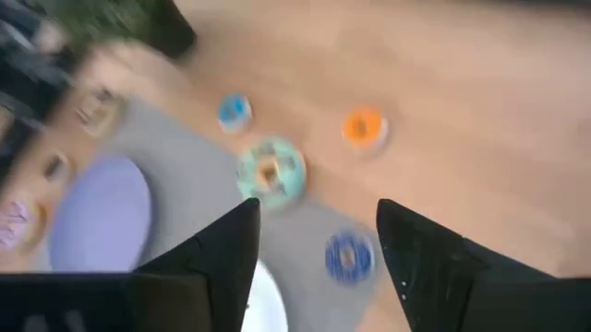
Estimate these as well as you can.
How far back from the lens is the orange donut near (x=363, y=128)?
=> 318 millimeters
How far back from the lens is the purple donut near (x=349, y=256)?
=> 298 millimeters
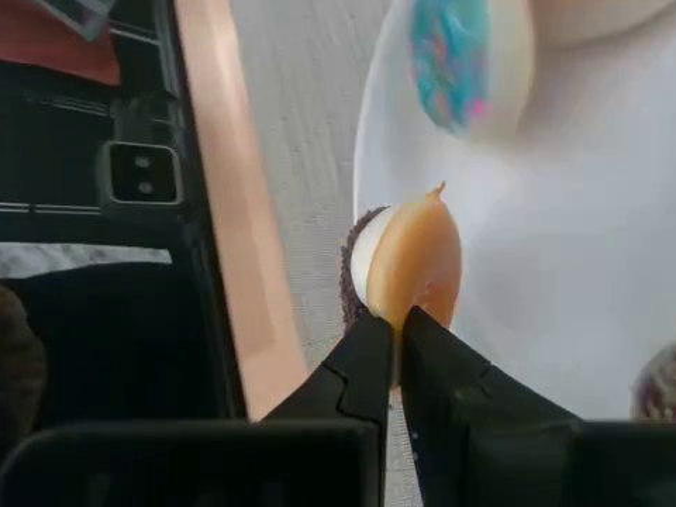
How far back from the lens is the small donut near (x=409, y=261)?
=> 100 millimeters
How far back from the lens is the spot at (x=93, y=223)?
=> 1957 millimeters
